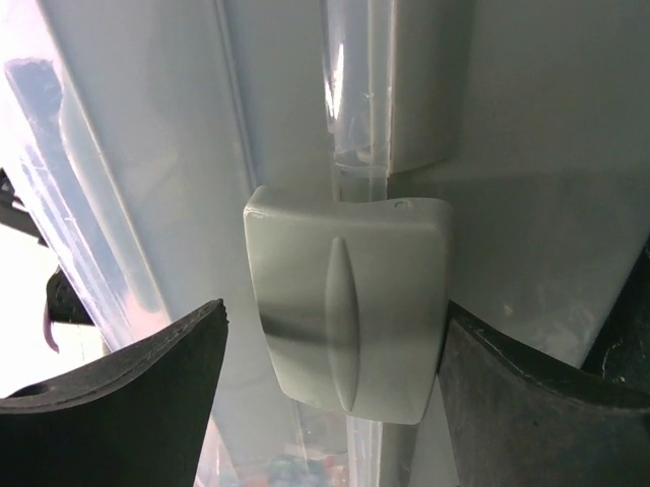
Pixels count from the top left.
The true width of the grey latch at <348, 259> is 6 cm.
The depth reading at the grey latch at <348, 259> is 13 cm.
